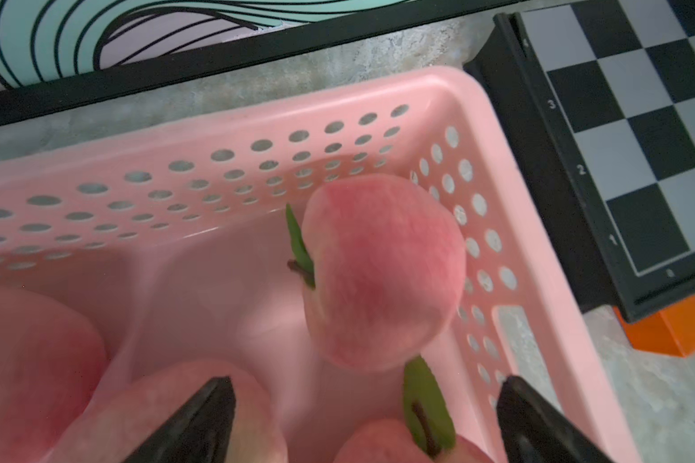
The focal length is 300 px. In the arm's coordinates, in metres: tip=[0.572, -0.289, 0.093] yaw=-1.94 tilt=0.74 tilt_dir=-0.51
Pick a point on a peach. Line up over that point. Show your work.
Peach: pixel (21, 350)
Spot straight below the gripper: (346, 352)
Error right in the picture ≈ -0.124 m
Error up in the picture ≈ 0.010 m
Picture right, in the arm's axes = (cos(yaw), sin(yaw)) = (cos(-1.94), sin(-1.94)) = (-0.361, -0.933)
Picture up, in the arm's axes = (-sin(yaw), cos(yaw)) = (0.933, -0.361)
Move = error right · picture right + error up · picture up = -0.124 · (-0.361, -0.933) + 0.010 · (0.933, -0.361) = (0.054, 0.112) m
New position = tip + move = (0.572, -0.289) + (0.054, 0.112) = (0.626, -0.177) m
Length of the move = √(0.054² + 0.112²) = 0.124 m
Lined up before moving (within 0.02 m)? 0.124 ≥ 0.02, so no
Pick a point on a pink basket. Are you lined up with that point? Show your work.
Pink basket: pixel (134, 225)
Spot straight below the gripper: (346, 352)
Error right in the picture ≈ -0.104 m
Error up in the picture ≈ 0.059 m
Picture right, in the arm's axes = (cos(yaw), sin(yaw)) = (cos(-1.94), sin(-1.94)) = (-0.361, -0.933)
Picture up, in the arm's axes = (-sin(yaw), cos(yaw)) = (0.933, -0.361)
Move = error right · picture right + error up · picture up = -0.104 · (-0.361, -0.933) + 0.059 · (0.933, -0.361) = (0.093, 0.076) m
New position = tip + move = (0.572, -0.289) + (0.093, 0.076) = (0.665, -0.213) m
Length of the move = √(0.093² + 0.076²) = 0.120 m
Lined up (within 0.02 m)? 0.120 ≥ 0.02, so no
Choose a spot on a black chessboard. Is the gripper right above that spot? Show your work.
Black chessboard: pixel (659, 74)
Spot straight below the gripper: (346, 352)
Error right in the picture ≈ 0.196 m
Error up in the picture ≈ 0.156 m
Picture right, in the arm's axes = (cos(yaw), sin(yaw)) = (cos(-1.94), sin(-1.94)) = (-0.361, -0.933)
Picture up, in the arm's axes = (-sin(yaw), cos(yaw)) = (0.933, -0.361)
Move = error right · picture right + error up · picture up = 0.196 · (-0.361, -0.933) + 0.156 · (0.933, -0.361) = (0.075, -0.239) m
New position = tip + move = (0.572, -0.289) + (0.075, -0.239) = (0.647, -0.528) m
Length of the move = √(0.075² + (-0.239)²) = 0.250 m
Lined up (within 0.02 m)? 0.250 ≥ 0.02, so no
